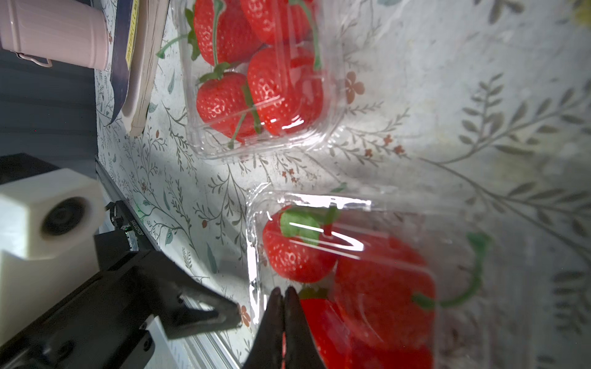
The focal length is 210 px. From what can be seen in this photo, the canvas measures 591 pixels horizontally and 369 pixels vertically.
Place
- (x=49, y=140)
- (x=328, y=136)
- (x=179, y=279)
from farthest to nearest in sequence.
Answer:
(x=49, y=140) > (x=179, y=279) > (x=328, y=136)

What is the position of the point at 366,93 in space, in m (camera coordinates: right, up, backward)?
(0.038, 0.040, -0.100)

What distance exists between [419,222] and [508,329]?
4.5cm

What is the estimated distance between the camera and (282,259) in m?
0.103

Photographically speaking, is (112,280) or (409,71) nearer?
(409,71)

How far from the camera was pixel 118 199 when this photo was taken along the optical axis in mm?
405

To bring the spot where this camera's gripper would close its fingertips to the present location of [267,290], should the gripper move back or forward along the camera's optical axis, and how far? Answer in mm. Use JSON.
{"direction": "forward", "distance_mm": 62}

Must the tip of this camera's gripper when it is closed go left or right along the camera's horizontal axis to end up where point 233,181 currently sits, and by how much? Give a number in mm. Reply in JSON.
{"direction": "left", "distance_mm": 44}

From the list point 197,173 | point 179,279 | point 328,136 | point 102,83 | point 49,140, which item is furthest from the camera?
point 49,140

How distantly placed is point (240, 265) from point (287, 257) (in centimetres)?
9.1

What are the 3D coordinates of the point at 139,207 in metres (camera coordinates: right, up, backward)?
(-0.233, -0.038, -0.329)

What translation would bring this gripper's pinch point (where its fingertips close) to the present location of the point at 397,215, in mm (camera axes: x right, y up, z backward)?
(51, 36, -2)

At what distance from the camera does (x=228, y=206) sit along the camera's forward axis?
179mm

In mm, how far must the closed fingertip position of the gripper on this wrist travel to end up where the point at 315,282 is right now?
16

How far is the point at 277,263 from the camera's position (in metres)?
0.106

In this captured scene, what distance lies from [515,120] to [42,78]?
0.662 m

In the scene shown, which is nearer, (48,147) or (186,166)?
(186,166)

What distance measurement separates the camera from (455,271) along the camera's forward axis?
0.086 metres

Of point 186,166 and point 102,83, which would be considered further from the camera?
point 102,83

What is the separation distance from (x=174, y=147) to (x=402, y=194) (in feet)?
0.748

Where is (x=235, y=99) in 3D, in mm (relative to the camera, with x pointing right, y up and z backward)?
(-28, 41, -113)

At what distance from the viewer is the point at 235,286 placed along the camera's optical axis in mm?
186

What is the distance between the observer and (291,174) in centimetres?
13.3

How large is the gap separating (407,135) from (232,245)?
0.153 meters

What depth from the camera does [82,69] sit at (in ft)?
1.394

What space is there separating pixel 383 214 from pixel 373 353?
0.181ft

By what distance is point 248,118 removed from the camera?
11.0cm
